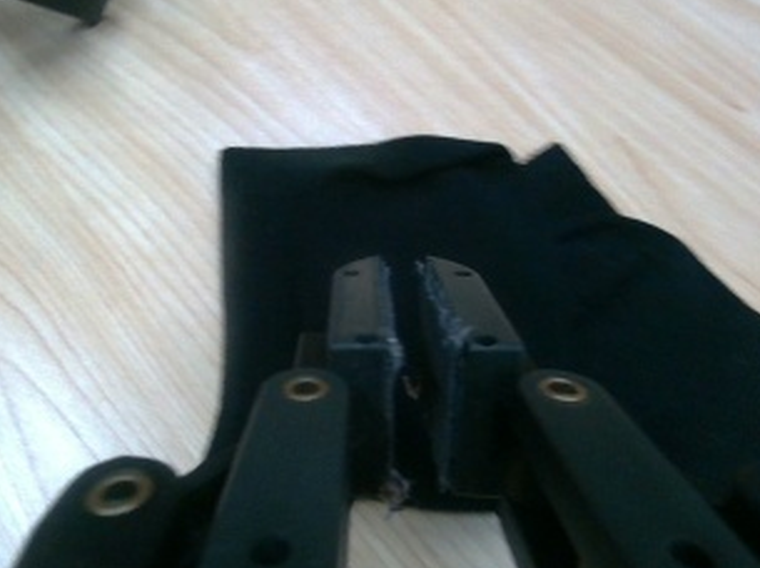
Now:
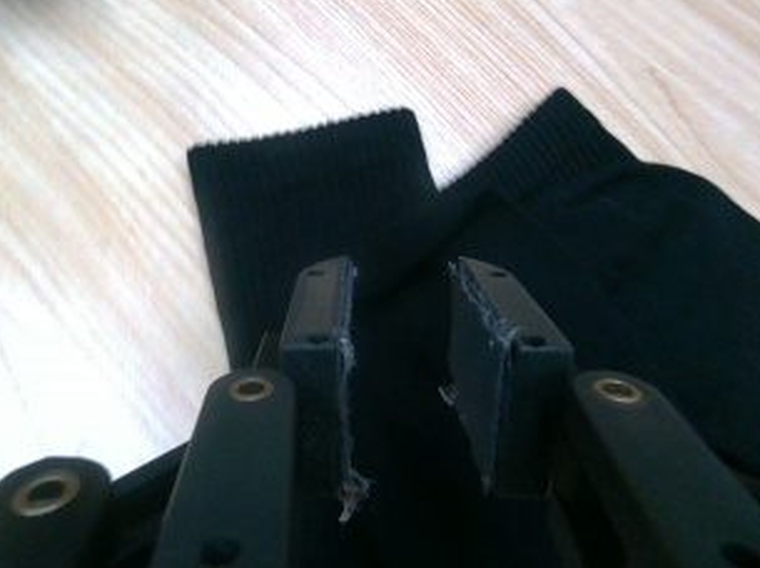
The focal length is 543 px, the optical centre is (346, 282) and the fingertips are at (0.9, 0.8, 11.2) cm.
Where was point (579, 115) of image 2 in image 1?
[567, 170]
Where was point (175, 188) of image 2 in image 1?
[177, 247]
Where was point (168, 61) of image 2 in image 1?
[173, 129]
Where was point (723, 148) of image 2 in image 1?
[687, 212]
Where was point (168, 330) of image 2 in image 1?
[170, 386]
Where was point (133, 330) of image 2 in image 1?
[137, 386]
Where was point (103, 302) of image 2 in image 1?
[109, 359]
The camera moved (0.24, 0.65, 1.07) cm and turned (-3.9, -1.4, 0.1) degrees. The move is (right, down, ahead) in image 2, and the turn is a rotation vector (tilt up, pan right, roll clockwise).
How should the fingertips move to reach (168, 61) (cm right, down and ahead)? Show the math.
Same point in image 1: (173, 129)
Lens distortion: small
Corrected for the turn = (173, 129) rotated by (3.9, 1.4, -0.1) degrees = (184, 90)
Shift in y = 90 − 61 = 29 px
Pixels from centre = 90 − 282 = -192 px
Depth = (focal length × move down − pixels from centre × move ahead) / shift = (543 × 0.65 − (-192) × 1.07) / 29 = (352.95 − (-205.44)) / 29 = 558.39 / 29 = 19.3 cm
Right of the camera = (x − centre x) × depth / focal length = (168 − 346) × 19.3 / 543 = -6.3 cm
Down from the camera = (y − centre y) × depth / focal length = (61 − 282) × 19.3 / 543 = -7.9 cm
From the fingertips = (right, down, depth) − fingertips = (-6.3, -7.9, 19.3) − (0.9, 0.8, 11.2) = (-7.2, -8.7, 8.1) cm
Is that point where the fingertips would close? no
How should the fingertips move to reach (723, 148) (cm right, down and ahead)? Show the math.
Same point in image 1: (687, 212)
Lens distortion: small
Corrected for the turn = (687, 212) rotated by (3.9, 1.4, -0.1) degrees = (710, 172)
Shift in y = 172 − 148 = 24 px
Pixels from centre = 172 − 282 = -110 px
Depth = (focal length × move down − pixels from centre × move ahead) / shift = (543 × 0.65 − (-110) × 1.07) / 24 = (352.95 − (-117.7)) / 24 = 470.65 / 24 = 19.6 cm
Right of the camera ≈ 13.8 cm
Down from the camera ≈ -4.9 cm
From the fingertips = (right, down, depth) − fingertips = (13.8, -4.9, 19.6) − (0.9, 0.8, 11.2) = (12.9, -5.7, 8.4) cm
Is that point where the fingertips would close? no
